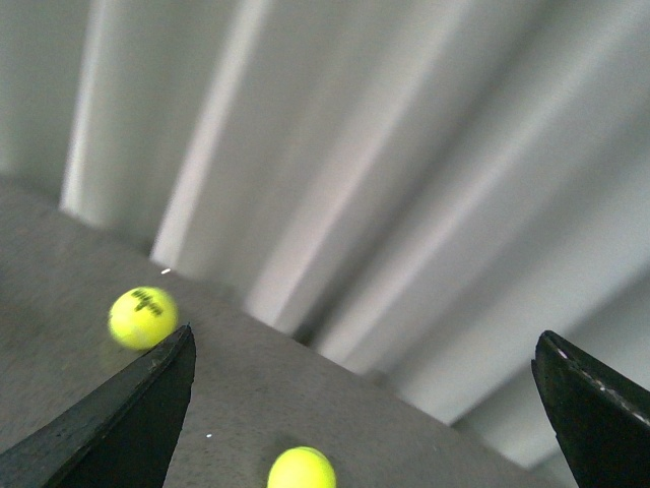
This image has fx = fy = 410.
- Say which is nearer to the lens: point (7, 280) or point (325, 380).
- Should be point (7, 280).
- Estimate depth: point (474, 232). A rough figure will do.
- Somewhere near 470 millimetres.
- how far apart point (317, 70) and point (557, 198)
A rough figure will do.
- Somewhere around 307 millimetres.
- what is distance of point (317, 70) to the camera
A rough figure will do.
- Maybe 441 millimetres.
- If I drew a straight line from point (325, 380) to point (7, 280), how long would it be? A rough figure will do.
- Just about 413 millimetres.
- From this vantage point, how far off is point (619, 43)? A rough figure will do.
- Roughly 356 millimetres.
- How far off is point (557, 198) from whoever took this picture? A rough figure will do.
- Approximately 459 millimetres.
